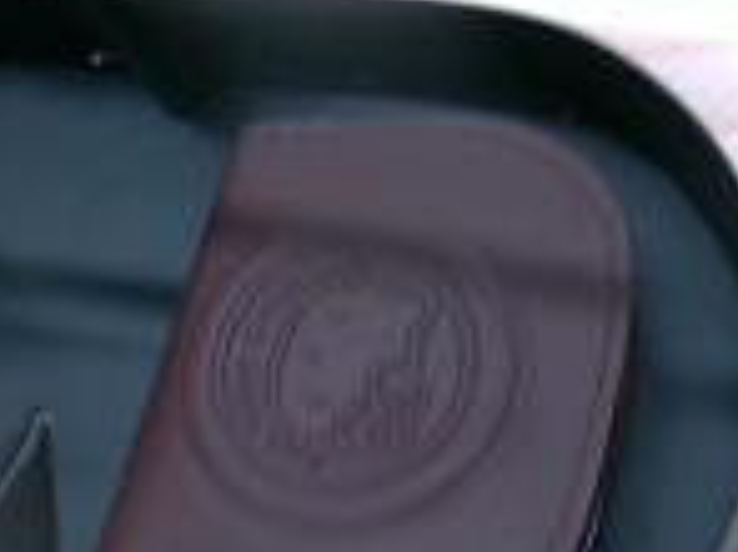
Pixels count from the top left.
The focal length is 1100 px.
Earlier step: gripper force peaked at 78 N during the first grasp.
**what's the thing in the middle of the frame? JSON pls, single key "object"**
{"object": "flat brown leather-like item with a rounded corner and a round embossed emblem"}

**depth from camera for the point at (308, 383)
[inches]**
7.5 in.

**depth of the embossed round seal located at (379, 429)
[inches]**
7.2 in.

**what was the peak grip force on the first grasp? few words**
78 N peak

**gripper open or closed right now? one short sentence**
Can't tell, no clear pair of jaws is visible.

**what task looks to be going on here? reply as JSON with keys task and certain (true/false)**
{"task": "possibly picking up or placing a brown leather-like item", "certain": false}

